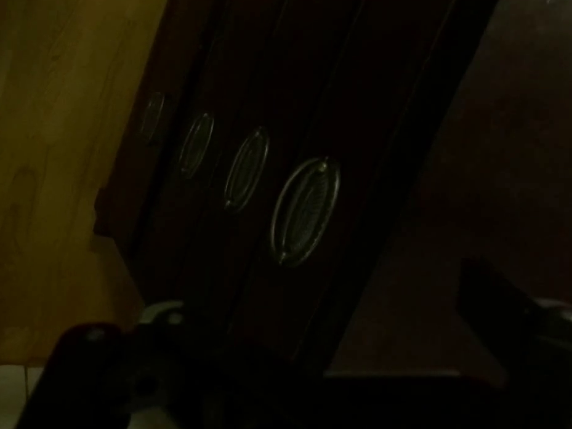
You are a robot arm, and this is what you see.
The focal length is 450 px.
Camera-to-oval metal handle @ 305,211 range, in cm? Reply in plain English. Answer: The camera depth at the oval metal handle @ 305,211 is 39.8 cm.
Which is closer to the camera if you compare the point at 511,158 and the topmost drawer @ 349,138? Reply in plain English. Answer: Between the point at 511,158 and the topmost drawer @ 349,138, the one that comes first in depth is the point at 511,158.
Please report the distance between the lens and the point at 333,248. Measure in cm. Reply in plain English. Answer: From the viewpoint of this photo, the point at 333,248 is 36.3 cm away.
